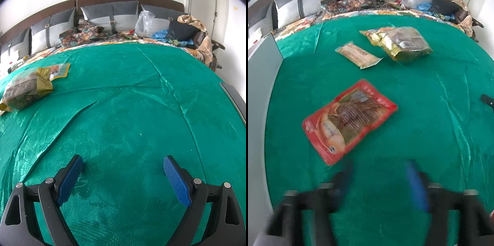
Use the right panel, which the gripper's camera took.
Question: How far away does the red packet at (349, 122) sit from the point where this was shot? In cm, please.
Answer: Around 15.5 centimeters.

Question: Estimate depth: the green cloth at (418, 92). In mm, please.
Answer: 184 millimeters or so.

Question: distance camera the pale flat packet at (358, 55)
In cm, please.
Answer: Roughly 21.1 centimeters from the viewpoint.

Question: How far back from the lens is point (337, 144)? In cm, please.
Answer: The depth is 14.3 centimeters.

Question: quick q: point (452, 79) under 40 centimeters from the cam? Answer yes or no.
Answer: Yes

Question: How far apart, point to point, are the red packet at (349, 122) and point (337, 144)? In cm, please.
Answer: Best guess: 3.2 centimeters.

